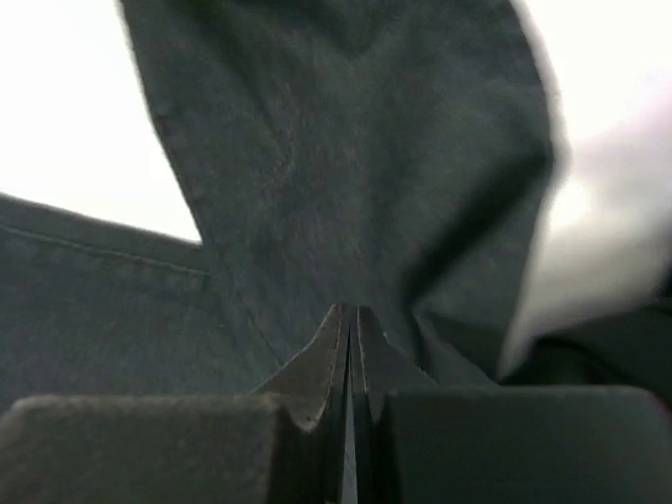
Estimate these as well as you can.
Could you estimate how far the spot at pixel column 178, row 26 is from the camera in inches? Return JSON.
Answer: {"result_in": 7.3}
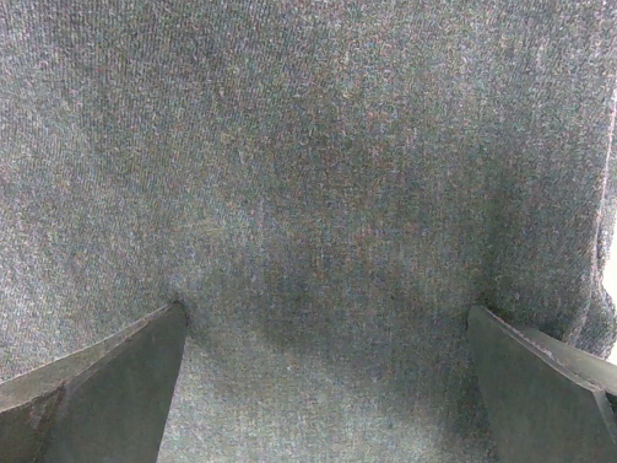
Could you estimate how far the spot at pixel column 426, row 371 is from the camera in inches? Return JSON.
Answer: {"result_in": 5.8}
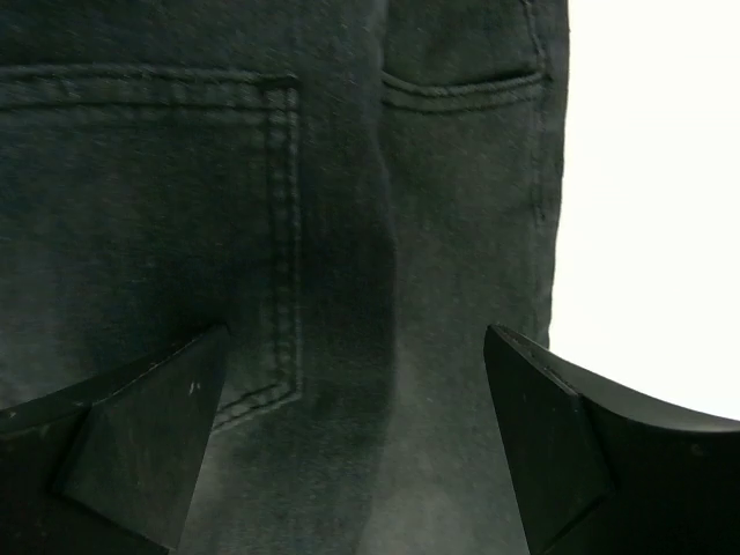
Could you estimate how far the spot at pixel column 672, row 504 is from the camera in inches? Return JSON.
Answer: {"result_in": 2.4}
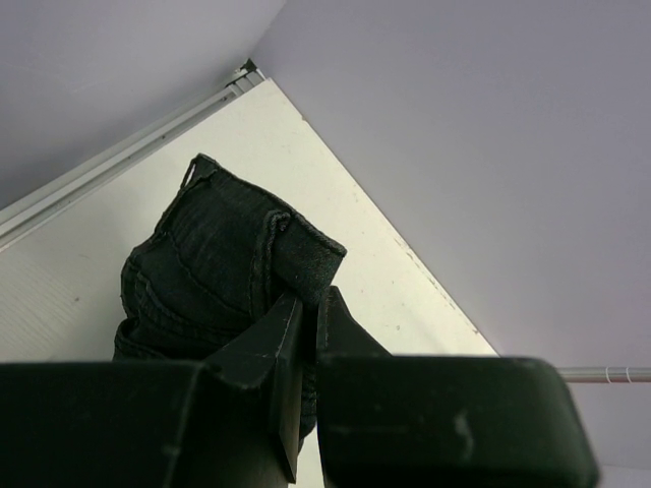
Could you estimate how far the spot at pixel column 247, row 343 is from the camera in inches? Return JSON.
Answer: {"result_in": 3.5}
